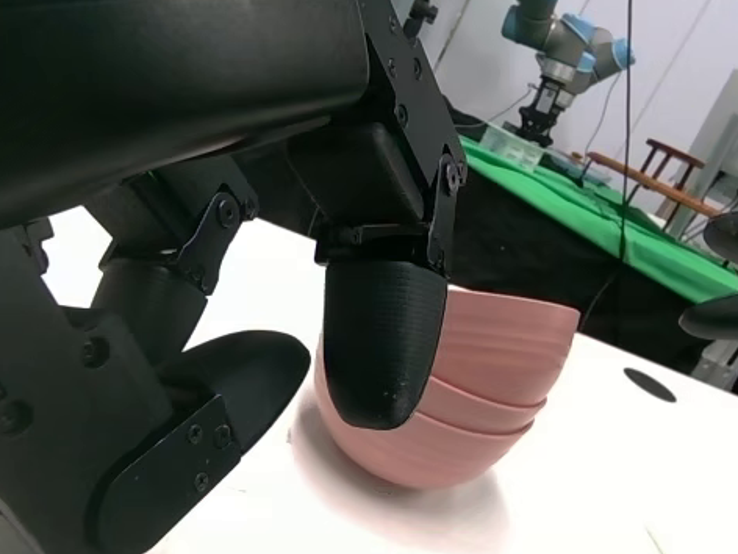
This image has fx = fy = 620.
- How far does point column 713, row 85 lie from the point of view of this shot in m? Answer in JSON.
- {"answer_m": 2.15}
- How far does point column 619, row 146 lie from the point of view of this shot in m? Answer in JSON.
- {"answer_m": 2.14}
- How far does point column 604, row 38 lie from the point of view of this shot in m? Answer in JSON.
- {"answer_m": 1.54}
- How far does point column 546, row 111 lie from the point of view of this shot in m? Answer in JSON.
- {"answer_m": 1.38}
- How far does point column 16, row 520 lie from the point of view of this shot in m? Answer in JSON.
- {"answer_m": 0.08}
- How far does point column 579, row 438 lie from the point of view of this shot in m? Answer in JSON.
- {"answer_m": 0.45}
- What's the depth to point column 254, row 341 in m? Answer in JSON.
- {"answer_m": 0.13}
- How distant is point column 604, row 38 from point column 16, row 520 in m? Answer in JSON.
- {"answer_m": 1.72}
